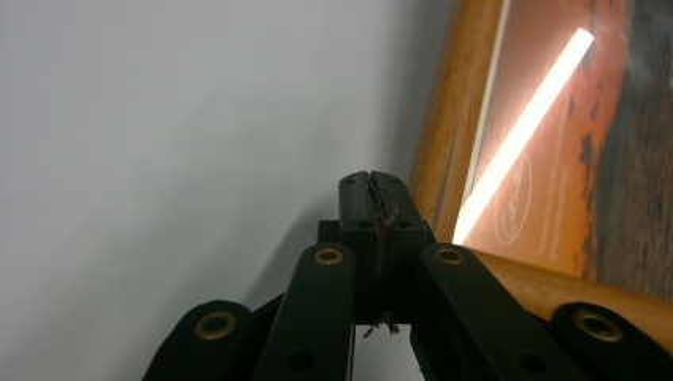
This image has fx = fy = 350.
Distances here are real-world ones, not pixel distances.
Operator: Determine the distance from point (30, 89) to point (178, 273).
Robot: 97mm
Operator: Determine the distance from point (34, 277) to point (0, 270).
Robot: 10mm
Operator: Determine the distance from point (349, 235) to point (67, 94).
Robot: 129mm
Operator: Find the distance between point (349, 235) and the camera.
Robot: 80mm
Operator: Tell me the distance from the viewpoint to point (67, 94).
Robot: 133mm
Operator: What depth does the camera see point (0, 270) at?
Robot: 105mm
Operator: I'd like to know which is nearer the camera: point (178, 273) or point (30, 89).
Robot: point (178, 273)
